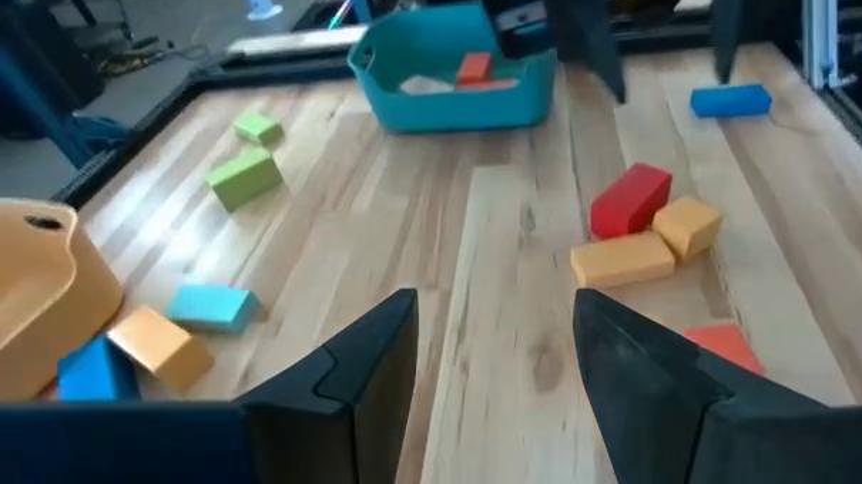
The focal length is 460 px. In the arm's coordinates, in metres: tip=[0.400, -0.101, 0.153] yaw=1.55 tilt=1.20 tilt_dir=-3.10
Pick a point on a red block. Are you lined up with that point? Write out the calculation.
Red block: at (629, 200)
Going straight down, the gripper lands: below the image
Error right in the image: about 0.089 m
Error up in the image: about 0.186 m
Image right, in the arm's axes = (cos(yaw), sin(yaw)) = (cos(1.55), sin(1.55)) = (0.021, 1.000)
Image up, in the arm's axes = (-sin(yaw), cos(yaw)) = (-1.000, 0.021)
Move = error right * image right + error up * image up = 0.089 * (0.021, 1.000) + 0.186 * (-1.000, 0.021) = (-0.184, 0.093) m
New position = tip + move = (0.400, -0.101) + (-0.184, 0.093) = (0.216, -0.008) m
Distance to move = sqrt((-0.184)^2 + 0.093^2) = 0.206 m
Lined up (within 0.02 m)? 0.206 >= 0.02, so no
